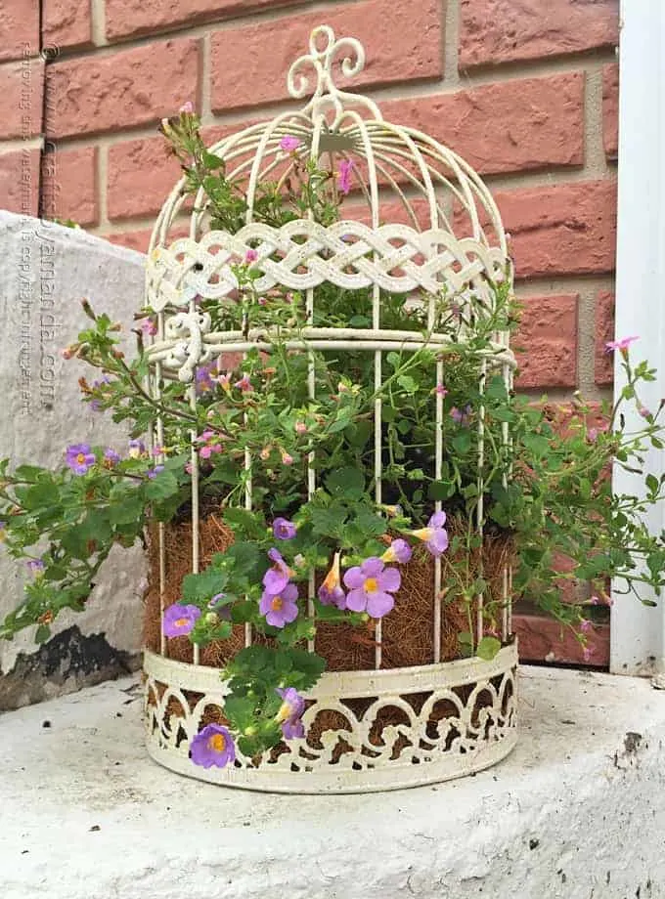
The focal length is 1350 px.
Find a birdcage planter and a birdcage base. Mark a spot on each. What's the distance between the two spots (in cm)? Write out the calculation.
Birdcage planter: at (374, 255), depth ≈ 72.9 cm
Birdcage base: at (350, 727), depth ≈ 71.0 cm
Difference across the image ≈ 25.2 cm
Depth difference = 72.9 - 71.0 = 1.9 cm
Straight-line distance = √(difference across the image² + depth difference²) = √(25.2² + 1.9²) = 25.3 cm
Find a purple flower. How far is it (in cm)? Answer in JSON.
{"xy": [372, 587], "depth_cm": 65.2}
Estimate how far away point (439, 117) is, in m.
1.003
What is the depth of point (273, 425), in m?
0.676
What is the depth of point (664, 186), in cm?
92.1
